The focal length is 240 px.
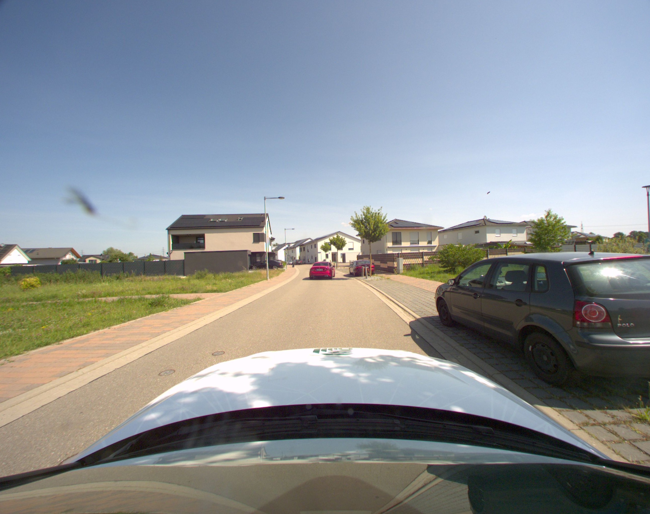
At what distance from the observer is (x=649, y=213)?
1619 centimetres

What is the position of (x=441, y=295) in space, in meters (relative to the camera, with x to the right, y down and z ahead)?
(2.42, 0.84, 5.25)

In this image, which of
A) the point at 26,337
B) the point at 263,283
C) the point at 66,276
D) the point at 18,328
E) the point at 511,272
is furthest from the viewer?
the point at 66,276

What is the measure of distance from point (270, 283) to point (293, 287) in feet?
10.7

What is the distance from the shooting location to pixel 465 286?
15.0ft

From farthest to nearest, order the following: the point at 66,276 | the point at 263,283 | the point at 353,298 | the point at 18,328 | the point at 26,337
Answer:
the point at 66,276
the point at 263,283
the point at 353,298
the point at 18,328
the point at 26,337

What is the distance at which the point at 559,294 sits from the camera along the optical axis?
2.64 meters

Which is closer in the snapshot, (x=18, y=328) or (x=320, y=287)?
(x=18, y=328)

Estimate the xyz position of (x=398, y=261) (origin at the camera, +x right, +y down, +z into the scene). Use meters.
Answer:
(5.96, 0.52, 21.14)

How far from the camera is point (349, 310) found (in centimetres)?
735

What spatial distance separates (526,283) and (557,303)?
461mm

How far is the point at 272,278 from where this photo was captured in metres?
20.6

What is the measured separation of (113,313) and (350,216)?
1575 cm

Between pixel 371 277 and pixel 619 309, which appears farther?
pixel 371 277

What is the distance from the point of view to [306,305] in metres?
8.23

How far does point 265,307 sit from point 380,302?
3.93 metres

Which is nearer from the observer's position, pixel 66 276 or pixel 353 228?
pixel 353 228

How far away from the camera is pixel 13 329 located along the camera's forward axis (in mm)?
5516

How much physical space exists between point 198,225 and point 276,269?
49.4ft

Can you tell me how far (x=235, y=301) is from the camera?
9158mm

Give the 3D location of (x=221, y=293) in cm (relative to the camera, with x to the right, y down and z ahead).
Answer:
(-506, 174, 1141)

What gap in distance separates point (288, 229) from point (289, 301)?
31376 mm

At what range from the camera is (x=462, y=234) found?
152ft
